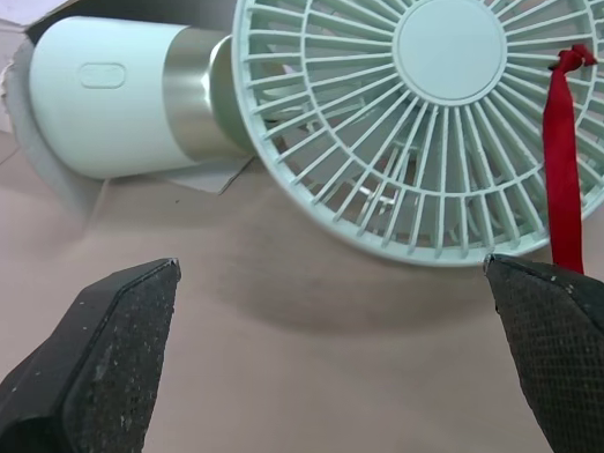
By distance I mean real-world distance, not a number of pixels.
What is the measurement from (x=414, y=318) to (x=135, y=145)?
143 millimetres

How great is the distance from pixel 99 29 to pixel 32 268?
0.12m

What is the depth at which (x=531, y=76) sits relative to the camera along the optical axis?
0.15 metres

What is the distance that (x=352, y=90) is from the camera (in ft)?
0.50

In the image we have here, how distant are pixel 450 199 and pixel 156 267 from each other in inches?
3.93

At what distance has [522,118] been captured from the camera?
14.9 cm

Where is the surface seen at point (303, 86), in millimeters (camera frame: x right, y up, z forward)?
(0, 47, 153)

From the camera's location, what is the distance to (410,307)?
0.551 feet

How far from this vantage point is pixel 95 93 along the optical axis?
0.20 metres

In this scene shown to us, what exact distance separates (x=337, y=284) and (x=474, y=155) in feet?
0.23

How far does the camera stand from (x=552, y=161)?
0.15 meters

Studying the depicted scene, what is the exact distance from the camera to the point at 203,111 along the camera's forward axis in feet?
0.64

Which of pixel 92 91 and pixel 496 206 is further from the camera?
pixel 92 91

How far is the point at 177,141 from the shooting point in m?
0.20

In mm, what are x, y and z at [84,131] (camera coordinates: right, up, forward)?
(-99, 43, 209)

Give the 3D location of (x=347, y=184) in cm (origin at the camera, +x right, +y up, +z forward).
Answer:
(1.6, 1.5, 16.1)

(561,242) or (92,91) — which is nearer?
(561,242)

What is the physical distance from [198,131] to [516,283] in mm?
151

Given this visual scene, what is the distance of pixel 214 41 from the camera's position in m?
0.20

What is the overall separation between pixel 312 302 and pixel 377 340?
3.1 cm
